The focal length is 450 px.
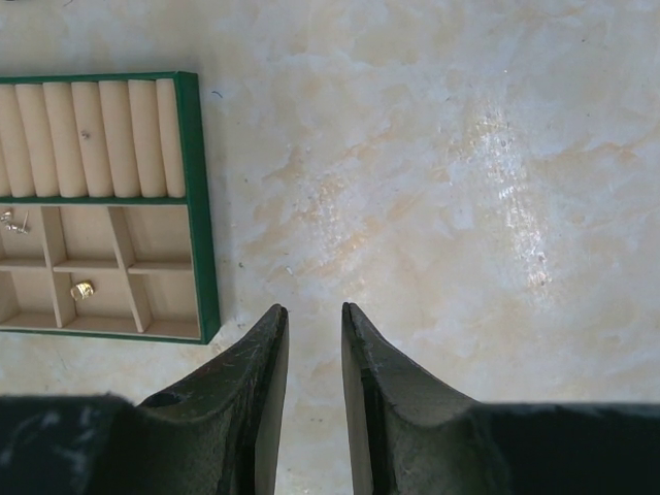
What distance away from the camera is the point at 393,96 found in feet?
0.770

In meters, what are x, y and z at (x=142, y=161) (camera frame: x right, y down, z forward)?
(-0.103, -0.047, 0.244)

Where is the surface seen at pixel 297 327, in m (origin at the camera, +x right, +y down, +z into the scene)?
(-0.021, 0.051, 0.282)

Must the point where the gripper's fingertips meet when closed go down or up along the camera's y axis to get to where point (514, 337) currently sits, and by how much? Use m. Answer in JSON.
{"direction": "down", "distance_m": 0.032}

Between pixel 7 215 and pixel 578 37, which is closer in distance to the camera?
pixel 578 37

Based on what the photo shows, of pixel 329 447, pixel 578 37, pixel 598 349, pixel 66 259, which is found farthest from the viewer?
pixel 329 447

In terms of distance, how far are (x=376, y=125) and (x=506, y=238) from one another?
0.095 metres

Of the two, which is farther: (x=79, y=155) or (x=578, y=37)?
(x=79, y=155)

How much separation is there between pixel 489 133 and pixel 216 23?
0.511 feet

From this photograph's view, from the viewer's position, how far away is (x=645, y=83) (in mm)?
217

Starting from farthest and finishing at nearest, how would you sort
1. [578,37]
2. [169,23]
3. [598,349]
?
[598,349] → [169,23] → [578,37]

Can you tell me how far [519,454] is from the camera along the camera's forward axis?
0.101 ft

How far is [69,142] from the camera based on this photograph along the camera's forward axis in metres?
0.246

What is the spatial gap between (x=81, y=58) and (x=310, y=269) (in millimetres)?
178

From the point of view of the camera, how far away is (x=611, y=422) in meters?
0.032

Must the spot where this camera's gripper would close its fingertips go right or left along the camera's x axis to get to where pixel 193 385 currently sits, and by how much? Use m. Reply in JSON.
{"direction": "left", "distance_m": 0.020}

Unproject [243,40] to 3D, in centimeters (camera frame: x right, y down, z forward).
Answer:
(-4.6, -11.0, 23.7)

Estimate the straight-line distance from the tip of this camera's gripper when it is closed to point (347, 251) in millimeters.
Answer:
117

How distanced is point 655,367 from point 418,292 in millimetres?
145

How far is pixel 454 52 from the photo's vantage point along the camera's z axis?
22.5 cm

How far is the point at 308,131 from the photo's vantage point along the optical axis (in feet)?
0.806

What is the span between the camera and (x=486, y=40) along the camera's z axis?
0.221m

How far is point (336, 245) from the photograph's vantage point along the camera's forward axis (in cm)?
26.3

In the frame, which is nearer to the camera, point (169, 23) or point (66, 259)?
point (169, 23)

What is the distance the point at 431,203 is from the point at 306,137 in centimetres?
7.8

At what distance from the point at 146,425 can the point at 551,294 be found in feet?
0.847

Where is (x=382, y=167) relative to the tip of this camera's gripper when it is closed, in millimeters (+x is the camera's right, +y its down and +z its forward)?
(34, -65, 97)
